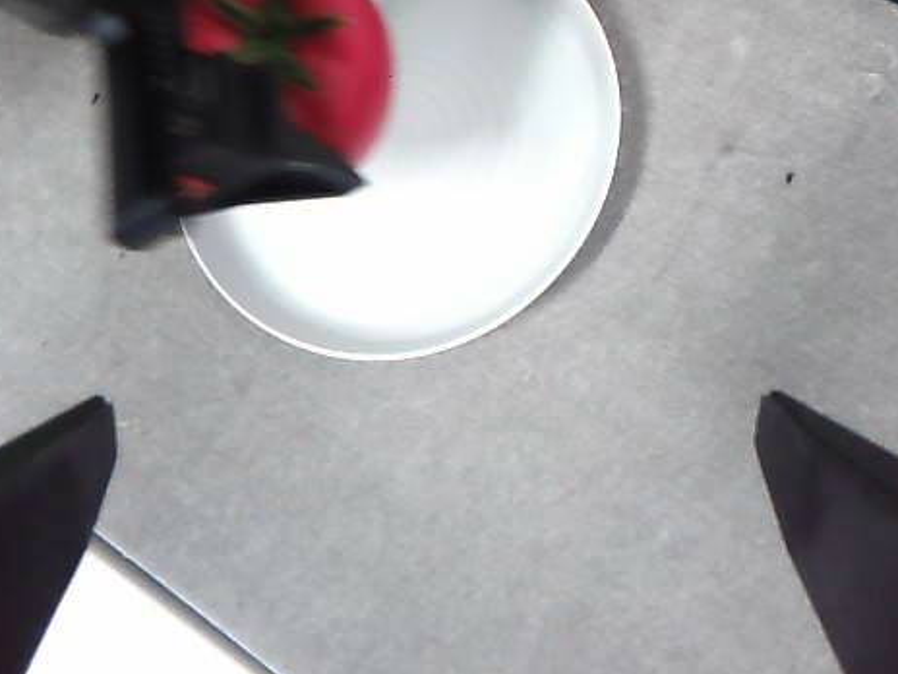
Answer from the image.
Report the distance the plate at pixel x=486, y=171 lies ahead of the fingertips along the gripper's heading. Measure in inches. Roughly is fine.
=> 9
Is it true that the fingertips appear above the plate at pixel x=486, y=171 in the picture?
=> No
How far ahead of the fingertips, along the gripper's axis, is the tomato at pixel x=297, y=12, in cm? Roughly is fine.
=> 13
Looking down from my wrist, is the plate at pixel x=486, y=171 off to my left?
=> No
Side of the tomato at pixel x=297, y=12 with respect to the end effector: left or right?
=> left
